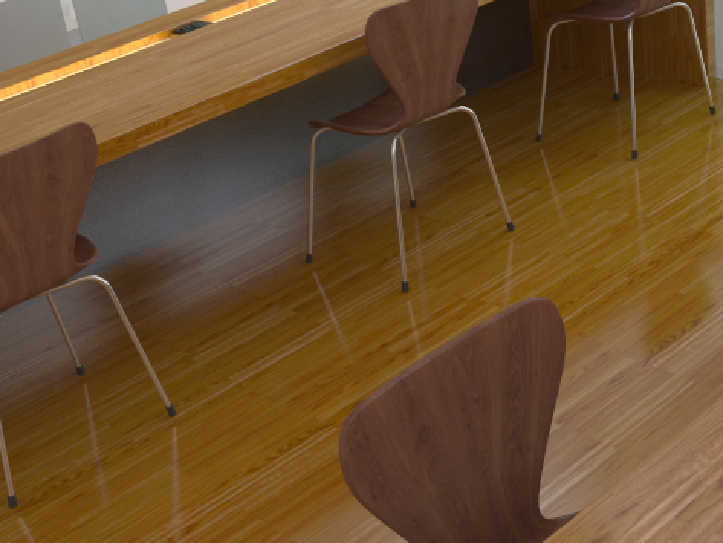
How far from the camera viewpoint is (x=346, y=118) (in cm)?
348

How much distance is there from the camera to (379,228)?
148 inches

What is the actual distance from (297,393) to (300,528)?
0.52 metres

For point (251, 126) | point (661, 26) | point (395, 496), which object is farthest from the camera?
point (661, 26)

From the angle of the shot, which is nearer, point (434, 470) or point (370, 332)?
point (434, 470)

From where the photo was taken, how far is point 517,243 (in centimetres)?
354

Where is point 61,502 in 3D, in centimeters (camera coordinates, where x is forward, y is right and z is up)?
(273, -60, -47)

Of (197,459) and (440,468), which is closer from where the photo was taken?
(440,468)

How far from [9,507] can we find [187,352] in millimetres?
654

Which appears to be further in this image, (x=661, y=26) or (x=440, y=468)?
(x=661, y=26)

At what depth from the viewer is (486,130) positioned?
14.3ft

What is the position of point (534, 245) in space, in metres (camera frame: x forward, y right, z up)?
(3.51, 0.45, 0.07)

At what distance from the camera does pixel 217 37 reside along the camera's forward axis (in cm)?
349

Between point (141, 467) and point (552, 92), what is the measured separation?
2345 mm

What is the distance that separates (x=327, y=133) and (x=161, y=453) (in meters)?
1.69

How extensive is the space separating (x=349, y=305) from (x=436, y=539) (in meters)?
1.77

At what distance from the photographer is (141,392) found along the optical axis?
10.2 ft

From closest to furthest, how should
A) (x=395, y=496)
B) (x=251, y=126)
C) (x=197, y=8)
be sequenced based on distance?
(x=395, y=496) → (x=197, y=8) → (x=251, y=126)

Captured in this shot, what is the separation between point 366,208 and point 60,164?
1390 mm

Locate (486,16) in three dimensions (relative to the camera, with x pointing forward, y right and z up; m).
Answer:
(4.69, 0.43, 0.87)

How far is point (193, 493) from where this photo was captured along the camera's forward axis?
8.81ft

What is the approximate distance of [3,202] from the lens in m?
2.59

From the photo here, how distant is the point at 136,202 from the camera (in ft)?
12.6
